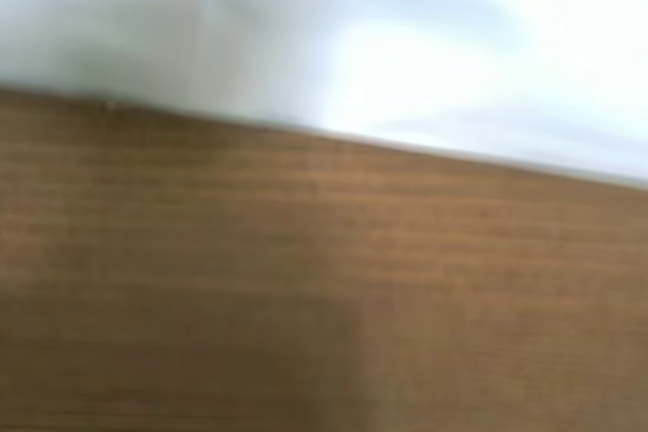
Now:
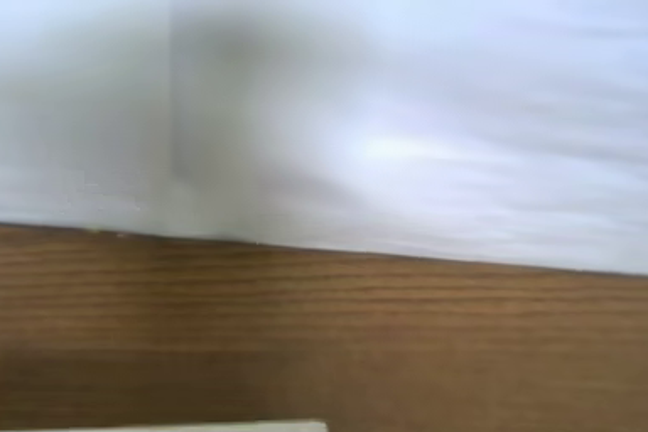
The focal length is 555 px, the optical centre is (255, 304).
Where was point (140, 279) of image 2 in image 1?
[140, 173]
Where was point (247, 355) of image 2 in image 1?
[306, 302]
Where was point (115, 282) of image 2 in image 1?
[99, 176]
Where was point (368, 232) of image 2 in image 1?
[499, 120]
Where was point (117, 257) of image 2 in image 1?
[102, 137]
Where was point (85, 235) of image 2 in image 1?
[52, 99]
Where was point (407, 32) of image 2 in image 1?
out of view
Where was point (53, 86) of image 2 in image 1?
out of view
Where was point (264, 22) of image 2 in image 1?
out of view
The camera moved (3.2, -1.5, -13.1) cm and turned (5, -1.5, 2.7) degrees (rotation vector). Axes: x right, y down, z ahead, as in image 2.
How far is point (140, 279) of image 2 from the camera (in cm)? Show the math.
Same point in image 1: (140, 173)
Lens distortion: small
Without the rotation = (140, 173) rotated by (-5, 1.5, -2.7) degrees = (152, 229)
Parallax in y = 229 - 279 = -50 px
Pixels from centre = 229 - 304 = -75 px
Depth = (focal length × move down - pixels from centre × move ahead) / parallax = (555 × (-1.5) - (-75) × (-13.1)) / (-50) = (-832.5 - 982.5) / (-50) = -1815 / (-50) = 36.3 cm
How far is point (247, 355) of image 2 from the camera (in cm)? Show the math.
Same point in image 1: (306, 302)
Lens distortion: small
Without the rotation = (306, 302) rotated by (-5, 1.5, -2.7) degrees = (322, 348)
Parallax in x = 322 - 247 = 75 px
Pixels from centre = 322 - 255 = 67 px
Depth = (focal length × move right - pixels from centre × move ahead) / parallax = (555 × 3.2 - 67 × (-13.1)) / 75 = (1776 - (-877.7)) / 75 = 2653.7 / 75 = 35.4 cm
